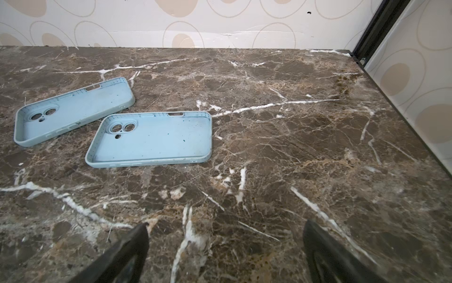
(1) How long is the light blue case near [168, 138] in millimeters?
Solution: 152
